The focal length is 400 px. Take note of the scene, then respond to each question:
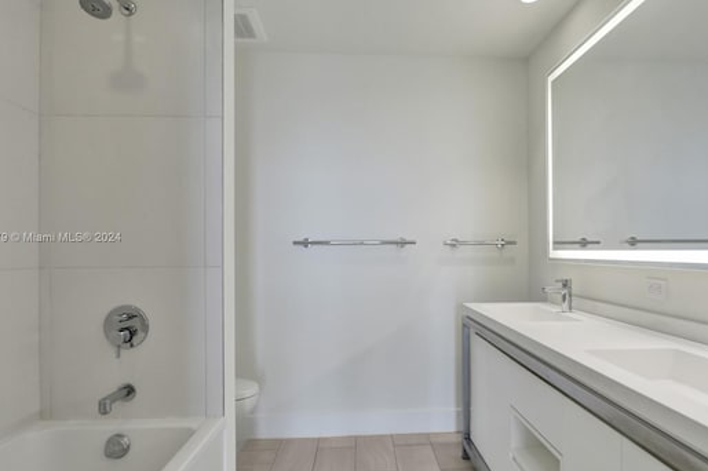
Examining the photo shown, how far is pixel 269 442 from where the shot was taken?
247 cm

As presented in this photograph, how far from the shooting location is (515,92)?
255cm

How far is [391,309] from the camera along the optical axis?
2536 mm

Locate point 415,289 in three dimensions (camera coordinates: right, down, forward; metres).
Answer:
(0.40, 0.35, 2.54)

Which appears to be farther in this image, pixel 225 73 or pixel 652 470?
pixel 225 73

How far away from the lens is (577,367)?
105 cm

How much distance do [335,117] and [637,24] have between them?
1.63 m

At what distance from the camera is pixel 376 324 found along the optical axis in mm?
2529

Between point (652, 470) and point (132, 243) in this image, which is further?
point (132, 243)

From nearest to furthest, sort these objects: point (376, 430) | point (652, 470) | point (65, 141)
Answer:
point (652, 470) → point (65, 141) → point (376, 430)

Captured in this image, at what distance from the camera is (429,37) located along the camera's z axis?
232 cm

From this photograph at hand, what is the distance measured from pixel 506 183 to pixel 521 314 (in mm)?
916

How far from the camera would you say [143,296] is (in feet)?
5.52

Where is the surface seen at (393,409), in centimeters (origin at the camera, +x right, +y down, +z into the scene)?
(26, 111, 252)

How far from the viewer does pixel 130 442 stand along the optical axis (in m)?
1.57

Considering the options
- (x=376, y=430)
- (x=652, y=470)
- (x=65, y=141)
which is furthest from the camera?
(x=376, y=430)

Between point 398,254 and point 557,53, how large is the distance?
4.85 ft

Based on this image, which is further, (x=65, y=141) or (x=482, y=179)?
(x=482, y=179)

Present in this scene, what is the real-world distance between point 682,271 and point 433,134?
1.60 metres

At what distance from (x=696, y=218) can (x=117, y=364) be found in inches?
87.9

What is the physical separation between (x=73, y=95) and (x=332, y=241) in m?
1.41

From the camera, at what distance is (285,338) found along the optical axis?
253cm

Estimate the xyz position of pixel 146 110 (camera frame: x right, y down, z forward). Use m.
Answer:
(-0.83, -0.50, 1.69)
